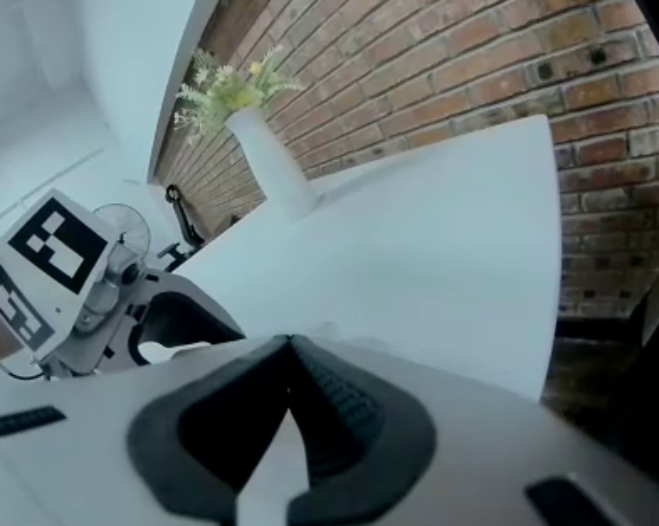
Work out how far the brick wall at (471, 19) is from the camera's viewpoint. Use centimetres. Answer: Close to 32.0 centimetres.
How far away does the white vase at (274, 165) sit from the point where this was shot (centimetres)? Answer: 43.5 centimetres from the camera.
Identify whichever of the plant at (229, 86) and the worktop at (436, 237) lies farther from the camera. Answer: The plant is the more distant one.
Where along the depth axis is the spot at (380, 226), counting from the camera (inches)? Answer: The camera is 12.1 inches from the spot at (380, 226).
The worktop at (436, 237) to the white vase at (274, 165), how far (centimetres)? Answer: Roughly 32.3 centimetres.
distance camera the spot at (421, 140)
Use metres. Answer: Roughly 0.576 metres.
